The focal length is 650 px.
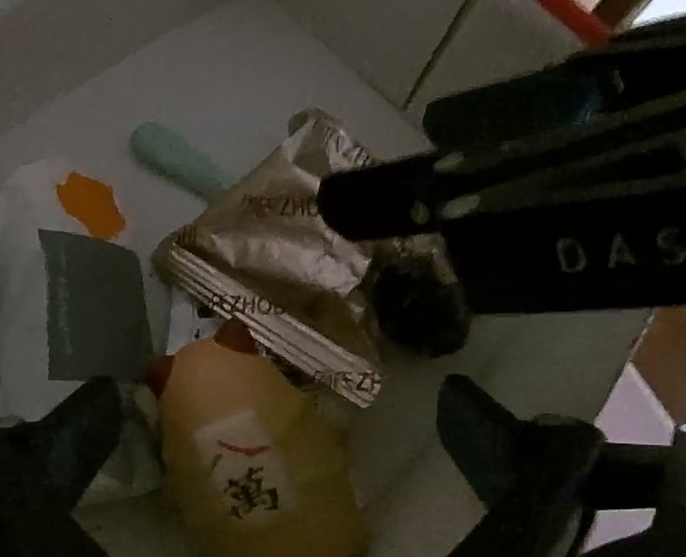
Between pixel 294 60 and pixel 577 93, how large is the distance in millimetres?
160

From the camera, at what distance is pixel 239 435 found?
6.29 inches

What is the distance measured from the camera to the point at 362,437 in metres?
0.235

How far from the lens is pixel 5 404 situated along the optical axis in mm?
153

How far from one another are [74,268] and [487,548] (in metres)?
0.149

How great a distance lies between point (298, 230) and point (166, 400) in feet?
0.229

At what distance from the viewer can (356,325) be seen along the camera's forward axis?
0.680 ft

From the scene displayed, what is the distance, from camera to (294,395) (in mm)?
175

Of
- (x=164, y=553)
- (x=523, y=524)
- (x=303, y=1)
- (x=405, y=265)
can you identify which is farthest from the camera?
(x=303, y=1)

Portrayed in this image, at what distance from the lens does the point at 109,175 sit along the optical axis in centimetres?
24.4

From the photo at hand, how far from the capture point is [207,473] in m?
0.157

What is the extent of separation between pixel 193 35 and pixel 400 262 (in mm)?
149

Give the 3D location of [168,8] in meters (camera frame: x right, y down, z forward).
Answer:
(-0.076, -0.119, 0.264)

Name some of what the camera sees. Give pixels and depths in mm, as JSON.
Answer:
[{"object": "printed tile", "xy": [261, 462], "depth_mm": 158}]

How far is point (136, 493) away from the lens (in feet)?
0.599

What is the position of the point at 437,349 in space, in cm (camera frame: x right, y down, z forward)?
(3.6, 2.7, 24.4)

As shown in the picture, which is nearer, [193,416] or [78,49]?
[193,416]

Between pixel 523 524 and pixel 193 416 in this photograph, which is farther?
pixel 193 416
